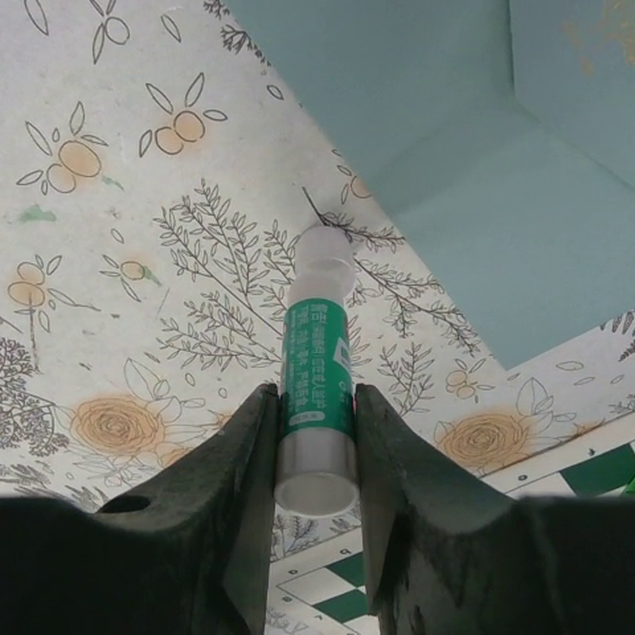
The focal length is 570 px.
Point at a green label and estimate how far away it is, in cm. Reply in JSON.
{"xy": [316, 340], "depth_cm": 15.4}
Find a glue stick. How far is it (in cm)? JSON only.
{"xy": [316, 462], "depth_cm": 12.4}
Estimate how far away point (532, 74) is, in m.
0.168
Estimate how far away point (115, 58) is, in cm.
16.1
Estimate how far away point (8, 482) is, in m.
0.282
